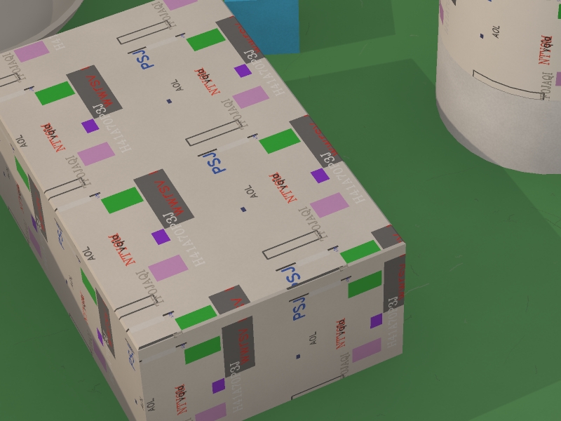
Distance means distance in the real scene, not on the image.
Input: What's the length of the vector from point (292, 290) to point (529, 238)?
Output: That's roughly 13.2 cm.
Input: Depth of point (534, 262) from the viewer?
Output: Depth: 74.3 cm.
Input: Find the distance between point (106, 367) and the camera.
Output: Approximately 69.9 cm.
Input: From the camera, how far is point (41, 243)?
Output: About 73.0 cm.
Input: How much distance separates the camera from point (181, 114)?
Output: 71.6 cm.
